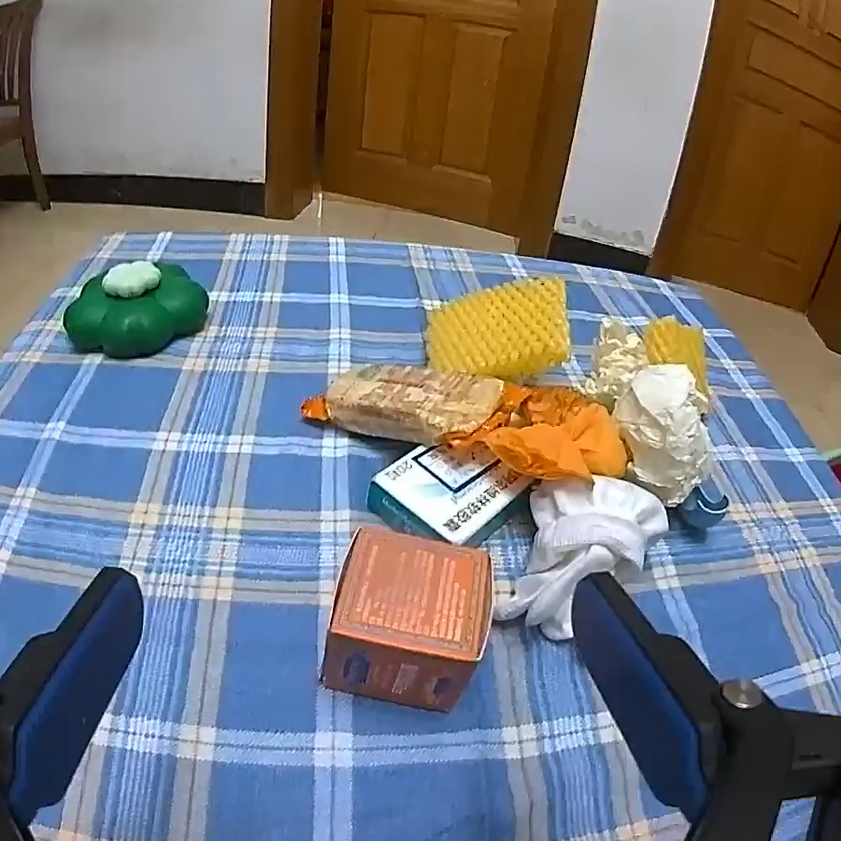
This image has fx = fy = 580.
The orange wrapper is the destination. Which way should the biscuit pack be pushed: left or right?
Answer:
right
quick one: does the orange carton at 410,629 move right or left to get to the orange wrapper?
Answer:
right
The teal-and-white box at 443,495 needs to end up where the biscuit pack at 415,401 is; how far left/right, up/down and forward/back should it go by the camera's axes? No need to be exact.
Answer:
1 cm left, 4 cm up, 2 cm forward
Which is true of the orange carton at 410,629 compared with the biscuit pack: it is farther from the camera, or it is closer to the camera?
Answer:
closer
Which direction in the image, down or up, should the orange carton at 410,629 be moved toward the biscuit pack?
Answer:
up
